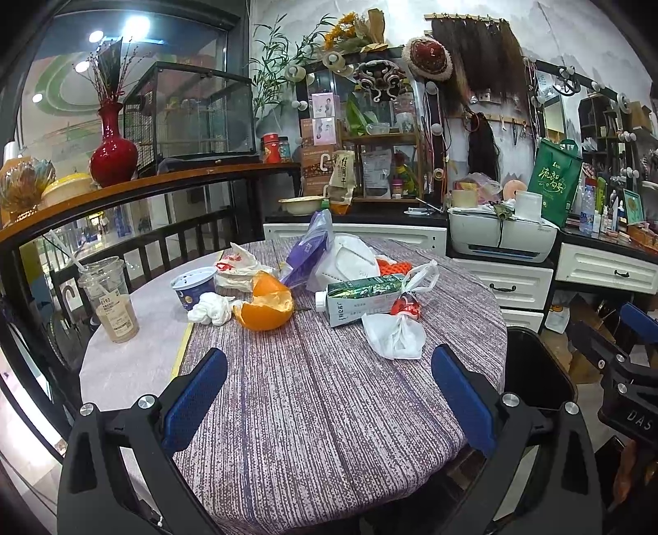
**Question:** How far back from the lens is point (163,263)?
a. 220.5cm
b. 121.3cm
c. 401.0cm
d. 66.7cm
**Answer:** b

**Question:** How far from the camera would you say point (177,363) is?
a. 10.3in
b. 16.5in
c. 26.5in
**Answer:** a

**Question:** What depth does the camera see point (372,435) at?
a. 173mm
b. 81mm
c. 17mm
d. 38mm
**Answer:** a

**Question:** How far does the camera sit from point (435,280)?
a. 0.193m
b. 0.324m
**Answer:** b

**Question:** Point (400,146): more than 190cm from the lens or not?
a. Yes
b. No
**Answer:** b

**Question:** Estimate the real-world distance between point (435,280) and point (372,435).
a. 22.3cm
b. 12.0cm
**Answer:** a

